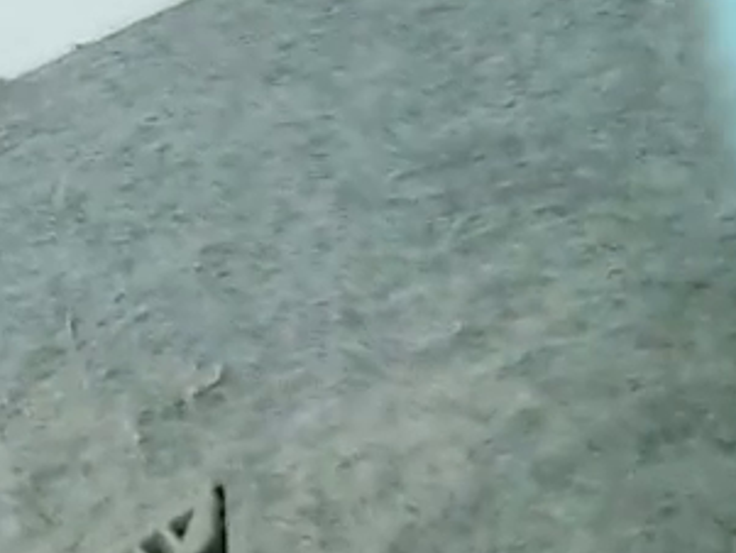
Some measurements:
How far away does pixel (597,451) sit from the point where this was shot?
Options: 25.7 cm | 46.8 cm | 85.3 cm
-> 25.7 cm
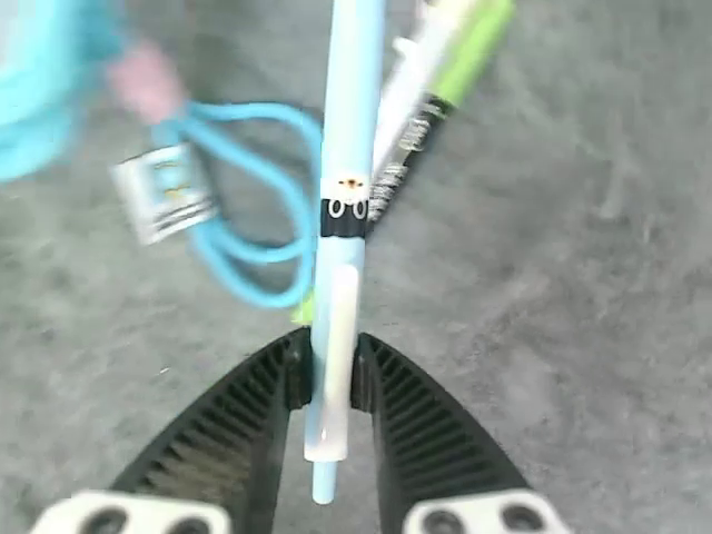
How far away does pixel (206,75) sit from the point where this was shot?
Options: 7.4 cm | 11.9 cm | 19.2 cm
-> 19.2 cm
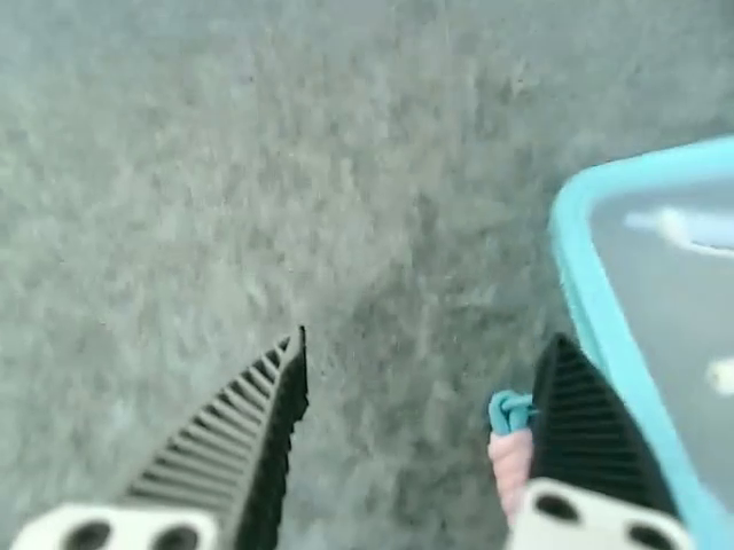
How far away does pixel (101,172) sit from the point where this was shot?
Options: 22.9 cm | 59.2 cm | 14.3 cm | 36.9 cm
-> 22.9 cm
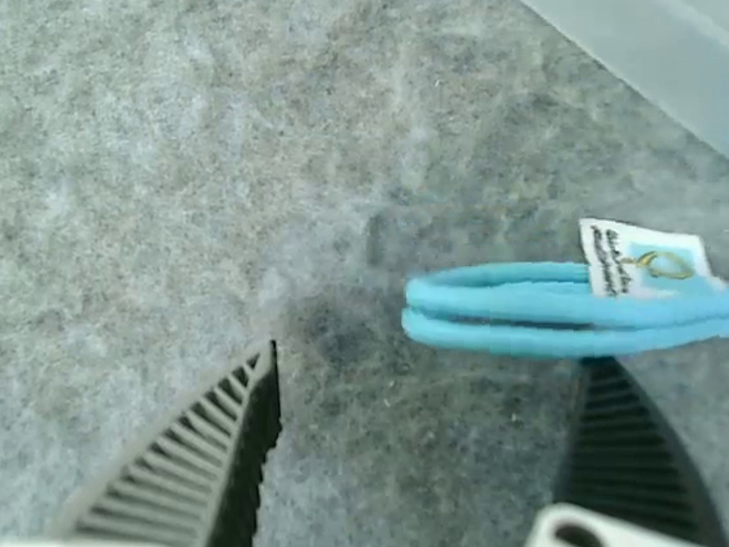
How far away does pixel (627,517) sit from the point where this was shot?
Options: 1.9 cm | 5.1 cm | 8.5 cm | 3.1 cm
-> 8.5 cm
